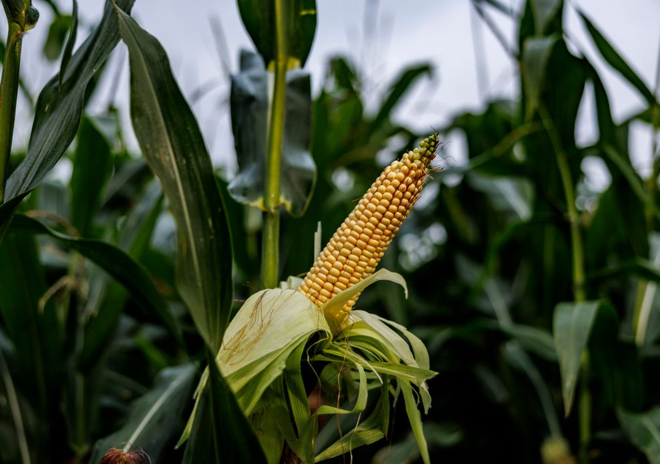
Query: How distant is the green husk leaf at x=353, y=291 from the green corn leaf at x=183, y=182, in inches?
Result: 6.5
